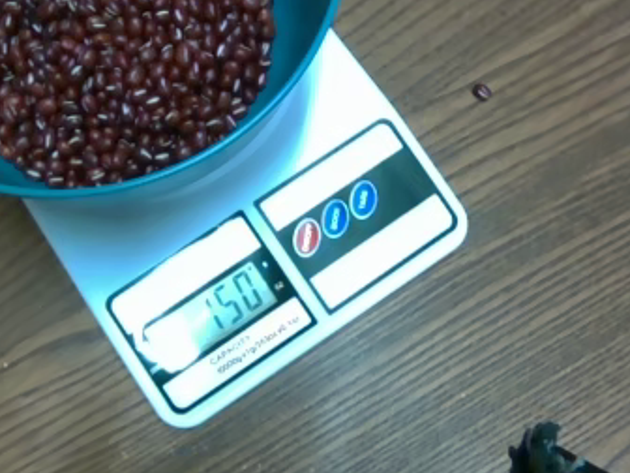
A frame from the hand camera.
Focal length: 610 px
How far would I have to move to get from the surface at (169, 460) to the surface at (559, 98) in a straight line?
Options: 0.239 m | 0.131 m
0.239 m
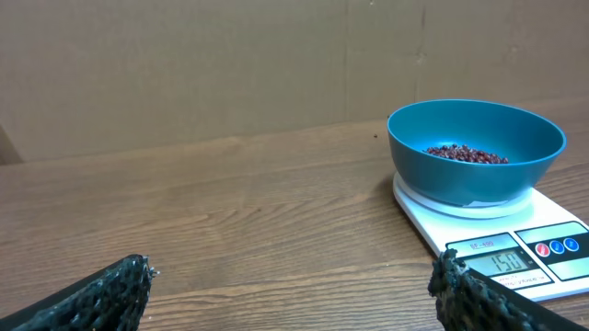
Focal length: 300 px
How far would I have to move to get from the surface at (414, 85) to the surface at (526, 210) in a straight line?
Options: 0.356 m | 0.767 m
0.356 m
